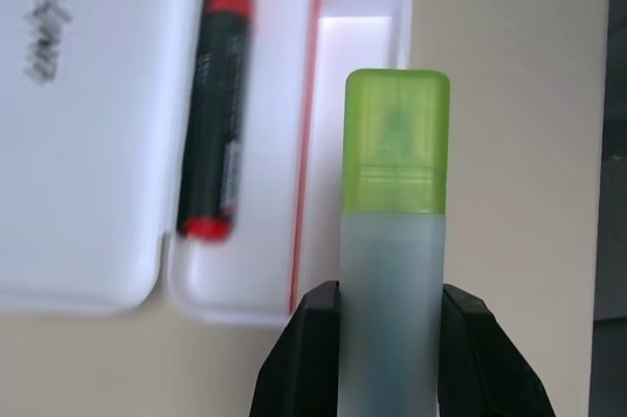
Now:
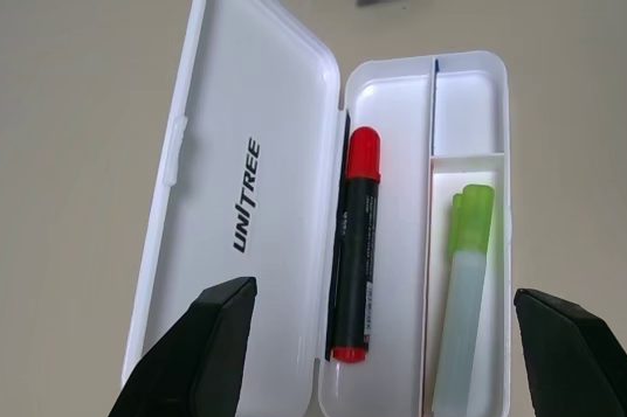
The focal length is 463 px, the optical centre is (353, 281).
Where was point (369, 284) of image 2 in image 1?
[233, 144]
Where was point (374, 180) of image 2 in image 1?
[244, 14]
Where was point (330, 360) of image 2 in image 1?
[182, 235]
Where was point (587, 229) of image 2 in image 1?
[493, 90]
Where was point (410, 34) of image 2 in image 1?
out of view
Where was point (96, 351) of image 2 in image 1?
out of view
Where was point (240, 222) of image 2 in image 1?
[44, 39]
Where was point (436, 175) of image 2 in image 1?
[323, 18]
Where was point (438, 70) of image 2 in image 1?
out of view
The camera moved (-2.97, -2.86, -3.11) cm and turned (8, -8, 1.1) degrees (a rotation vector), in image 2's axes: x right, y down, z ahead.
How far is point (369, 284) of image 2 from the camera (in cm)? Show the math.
Same point in image 1: (233, 144)
Lens distortion: small
With the camera's turn undone = (233, 144) rotated by (-8, 8, -1.1) degrees = (301, 216)
Parallax in x = 301 - 369 = -68 px
Pixels from centre = 301 - 353 = -52 px
Depth = (focal length * move right - pixels from centre * move ahead) / parallax = (463 * (-2.97) - (-52) * (-3.11)) / (-68) = (-1375.11 - 161.72) / (-68) = -1536.83 / (-68) = 22.6 cm
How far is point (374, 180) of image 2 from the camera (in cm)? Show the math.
Same point in image 1: (244, 14)
Lens distortion: small
With the camera's turn undone = (244, 14) rotated by (-8, 8, -1.1) degrees = (311, 100)
Parallax in y = 100 - 180 = -80 px
Pixels from centre = 100 - 281 = -181 px
Depth = (focal length * move down - pixels from centre * move ahead) / parallax = (463 * (-2.86) - (-181) * (-3.11)) / (-80) = (-1324.18 - 562.91) / (-80) = -1887.09 / (-80) = 23.6 cm
